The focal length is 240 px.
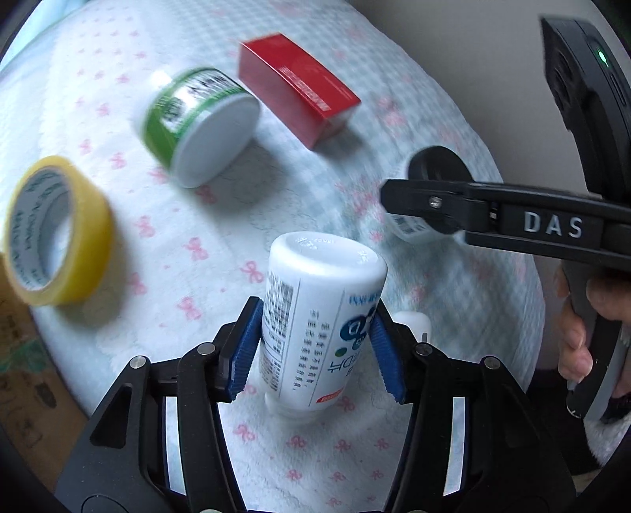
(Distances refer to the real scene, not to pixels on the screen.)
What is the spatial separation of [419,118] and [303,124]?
0.16m

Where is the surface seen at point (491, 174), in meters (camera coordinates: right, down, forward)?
(0.270, -0.103, 0.291)

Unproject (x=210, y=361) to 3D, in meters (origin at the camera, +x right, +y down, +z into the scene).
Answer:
(-0.035, 0.040, 0.069)

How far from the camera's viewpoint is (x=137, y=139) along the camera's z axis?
137 mm

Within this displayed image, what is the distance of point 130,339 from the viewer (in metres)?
0.12

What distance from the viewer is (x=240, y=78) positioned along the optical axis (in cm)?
17.2

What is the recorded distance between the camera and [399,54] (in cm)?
28.8

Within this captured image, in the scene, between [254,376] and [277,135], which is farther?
[277,135]

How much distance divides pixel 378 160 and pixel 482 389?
19.3cm

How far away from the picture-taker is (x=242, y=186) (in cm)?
16.2

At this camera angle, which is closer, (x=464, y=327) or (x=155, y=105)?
(x=155, y=105)

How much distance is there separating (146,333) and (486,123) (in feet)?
2.06

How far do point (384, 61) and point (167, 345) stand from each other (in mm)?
385

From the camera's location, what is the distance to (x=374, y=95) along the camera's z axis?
222 millimetres

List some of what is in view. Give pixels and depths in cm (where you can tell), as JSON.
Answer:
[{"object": "yellow tape roll", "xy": [55, 233]}, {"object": "green tub", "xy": [197, 126], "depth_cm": 9.8}, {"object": "patterned cloth", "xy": [276, 197], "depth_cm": 16.9}, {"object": "white bottle", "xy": [316, 315], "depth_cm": 8.1}]

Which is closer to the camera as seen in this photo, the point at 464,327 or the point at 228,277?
the point at 228,277

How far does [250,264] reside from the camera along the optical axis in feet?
0.51

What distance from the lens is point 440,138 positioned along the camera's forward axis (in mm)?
249
